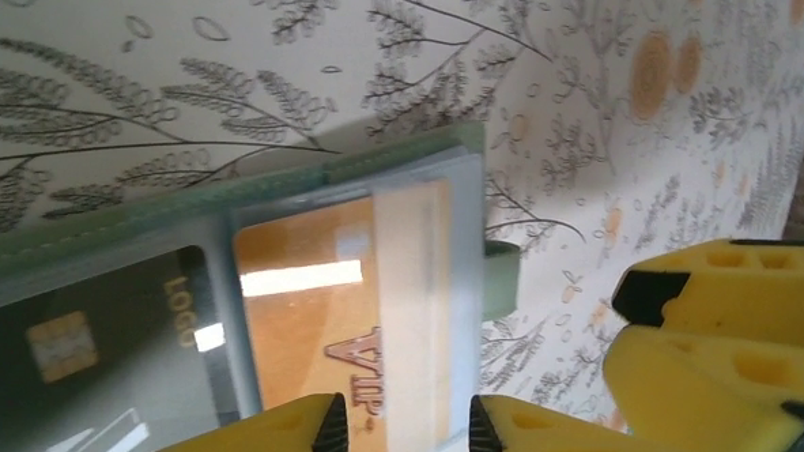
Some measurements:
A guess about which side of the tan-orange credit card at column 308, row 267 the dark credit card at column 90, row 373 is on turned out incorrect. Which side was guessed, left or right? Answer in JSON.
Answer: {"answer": "right"}
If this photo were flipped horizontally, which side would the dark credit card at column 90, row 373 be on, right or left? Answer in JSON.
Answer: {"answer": "right"}
